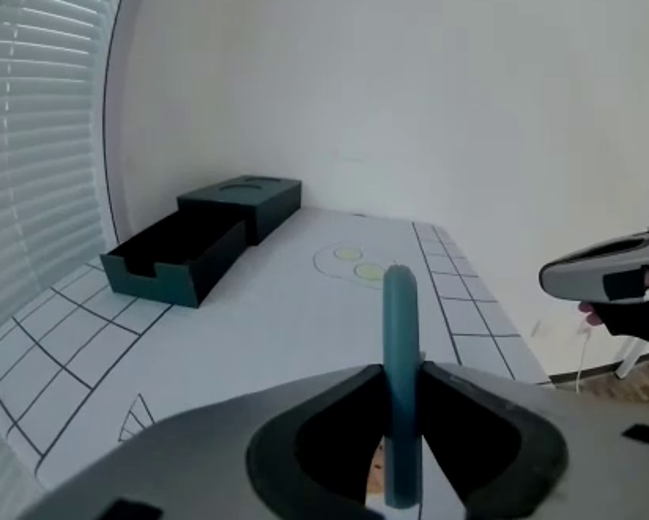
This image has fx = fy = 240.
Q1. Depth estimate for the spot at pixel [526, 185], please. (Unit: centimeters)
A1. 43.7 cm.

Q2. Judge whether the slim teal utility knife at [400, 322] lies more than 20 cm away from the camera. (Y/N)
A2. N.

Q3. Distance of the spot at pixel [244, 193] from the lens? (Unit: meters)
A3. 0.426 m.

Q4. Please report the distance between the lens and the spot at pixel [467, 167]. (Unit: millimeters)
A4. 463 mm.

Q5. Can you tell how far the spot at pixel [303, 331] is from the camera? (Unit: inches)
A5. 9.1 in.

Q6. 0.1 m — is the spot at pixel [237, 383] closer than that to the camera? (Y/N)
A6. N.

